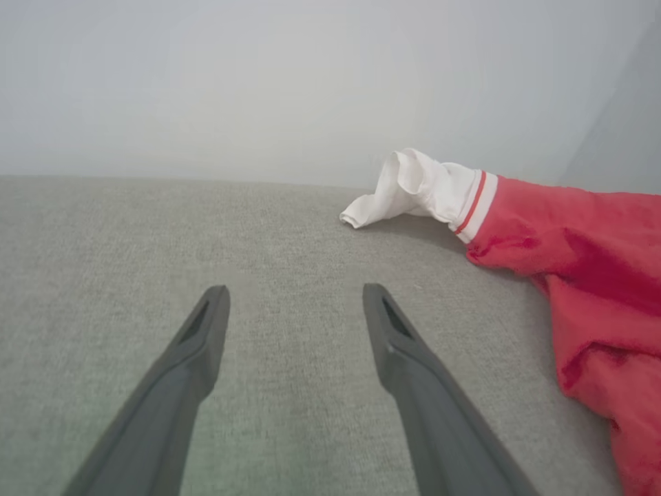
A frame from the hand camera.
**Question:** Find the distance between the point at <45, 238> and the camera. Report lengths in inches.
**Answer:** 8.1

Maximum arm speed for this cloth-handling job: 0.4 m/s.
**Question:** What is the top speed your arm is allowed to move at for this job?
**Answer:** My arm may move at up to 0.4 m/s.

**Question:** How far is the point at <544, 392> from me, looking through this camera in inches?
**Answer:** 7.0

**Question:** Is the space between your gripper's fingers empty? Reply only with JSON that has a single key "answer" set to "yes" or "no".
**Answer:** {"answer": "yes"}

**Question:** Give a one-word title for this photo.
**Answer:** Laundry

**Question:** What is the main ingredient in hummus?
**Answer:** Chickpeas

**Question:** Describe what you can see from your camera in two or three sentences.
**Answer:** A crumpled piece of red cloth with a white end and a red stripe lies on a grey fabric-like surface, running off the right side of the view. My two dark gripper fingers reach in from the bottom, with nothing held between them. A plain pale wall or panel fills the background.

